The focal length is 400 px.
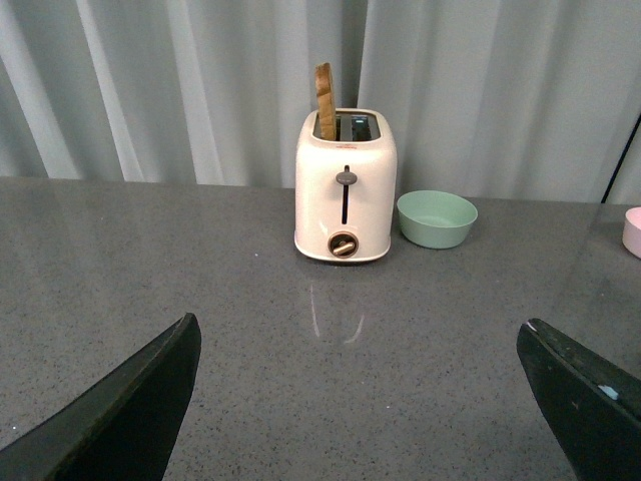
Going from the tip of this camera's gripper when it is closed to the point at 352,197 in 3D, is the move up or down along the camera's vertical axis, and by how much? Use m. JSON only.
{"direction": "up", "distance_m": 0.080}

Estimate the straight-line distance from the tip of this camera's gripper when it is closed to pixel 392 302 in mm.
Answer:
400

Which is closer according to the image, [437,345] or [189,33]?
[437,345]

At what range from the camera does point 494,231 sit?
64.4 cm

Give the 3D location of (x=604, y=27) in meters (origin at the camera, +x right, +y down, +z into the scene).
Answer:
(0.428, -0.329, 0.597)

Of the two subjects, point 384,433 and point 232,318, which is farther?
point 232,318

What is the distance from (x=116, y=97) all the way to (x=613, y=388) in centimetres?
78.9

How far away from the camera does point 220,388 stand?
14.93 inches

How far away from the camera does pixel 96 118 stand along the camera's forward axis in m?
0.75

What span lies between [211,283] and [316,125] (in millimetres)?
259

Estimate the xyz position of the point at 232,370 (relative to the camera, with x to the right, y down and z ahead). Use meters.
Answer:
(-0.087, 0.124, 0.398)

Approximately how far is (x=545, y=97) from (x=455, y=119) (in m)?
0.15

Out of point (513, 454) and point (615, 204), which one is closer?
point (513, 454)

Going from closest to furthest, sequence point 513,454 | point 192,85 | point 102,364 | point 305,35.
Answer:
1. point 513,454
2. point 102,364
3. point 305,35
4. point 192,85

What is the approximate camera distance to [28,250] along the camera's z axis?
584 mm

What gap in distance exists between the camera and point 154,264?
0.56 metres

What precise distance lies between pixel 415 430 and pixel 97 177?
2.570ft

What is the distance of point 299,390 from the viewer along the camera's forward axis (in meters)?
0.38

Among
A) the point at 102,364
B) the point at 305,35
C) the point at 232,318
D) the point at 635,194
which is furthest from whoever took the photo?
the point at 635,194

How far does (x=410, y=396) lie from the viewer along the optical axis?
0.37m

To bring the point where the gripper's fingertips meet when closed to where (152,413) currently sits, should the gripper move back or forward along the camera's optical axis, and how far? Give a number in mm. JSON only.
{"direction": "back", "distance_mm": 24}

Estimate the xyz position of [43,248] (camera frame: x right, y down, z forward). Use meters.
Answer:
(-0.412, 0.003, 0.589)

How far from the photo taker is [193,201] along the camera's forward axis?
72.8 cm

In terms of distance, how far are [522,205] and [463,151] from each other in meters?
0.16

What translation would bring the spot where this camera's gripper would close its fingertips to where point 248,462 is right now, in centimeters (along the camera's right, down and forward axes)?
(-6.6, 15.2, 21.7)

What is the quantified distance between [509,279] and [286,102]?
45.1 centimetres

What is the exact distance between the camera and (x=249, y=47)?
0.66 meters
